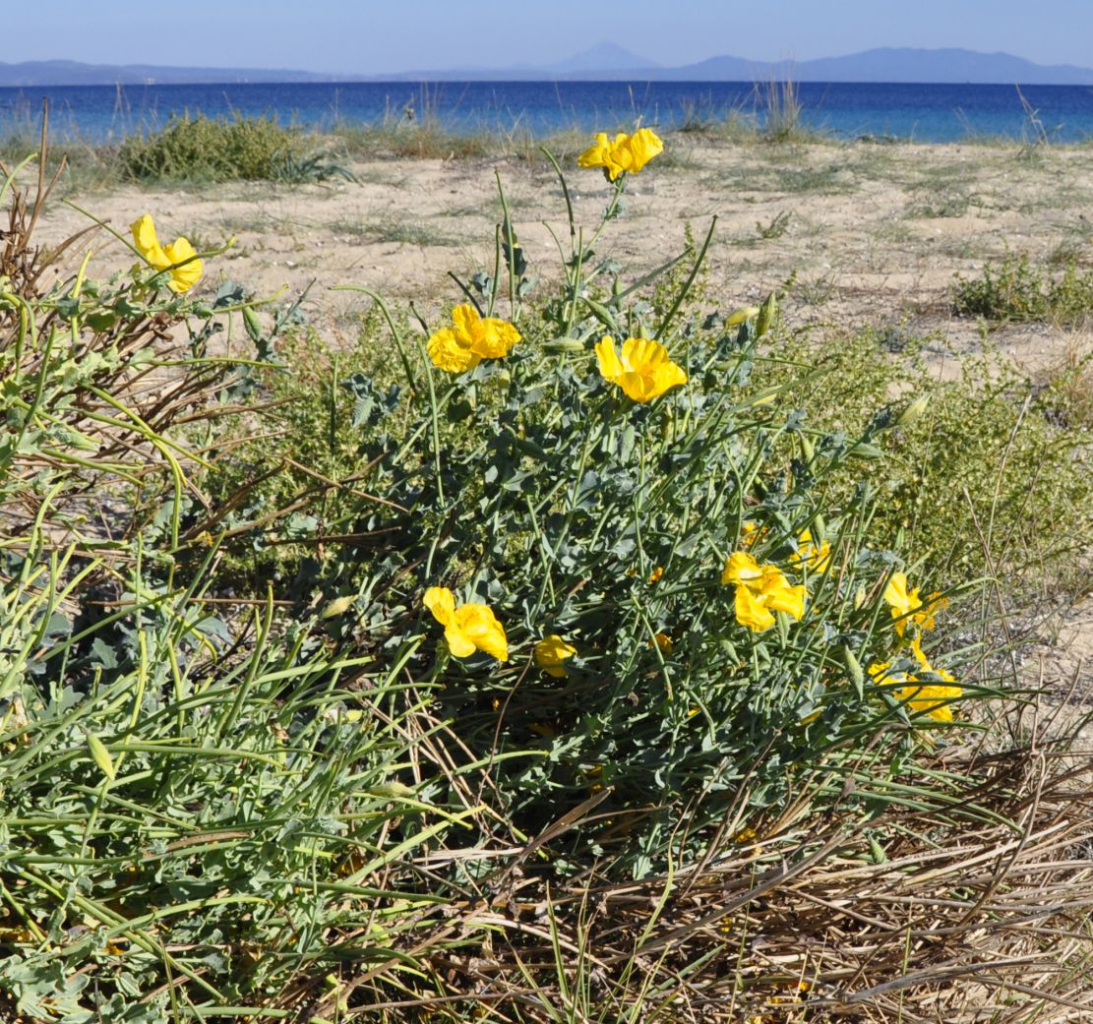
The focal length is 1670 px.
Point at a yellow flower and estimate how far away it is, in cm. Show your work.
Pixel: (470, 340)
Edge pixels: (427, 351), (515, 328)
Size in the image = √((515 - 427)² + (351 - 328)²) = 91 px
Real size ≈ 6.9 cm
Distance = focal length · real size / size in the image = 1670 · 6.9 / 91 = 126.6 cm
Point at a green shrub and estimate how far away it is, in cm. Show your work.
Pixel: (596, 552)
Edge pixels: (366, 344), (891, 770)
Size in the image = √((891 - 366)² + (770 - 344)²) = 676 px
Real size ≈ 53.7 cm
Distance = focal length · real size / size in the image = 1670 · 53.7 / 676 = 132.7 cm
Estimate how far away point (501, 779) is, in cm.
132.8
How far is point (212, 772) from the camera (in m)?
1.17
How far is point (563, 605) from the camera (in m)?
1.30
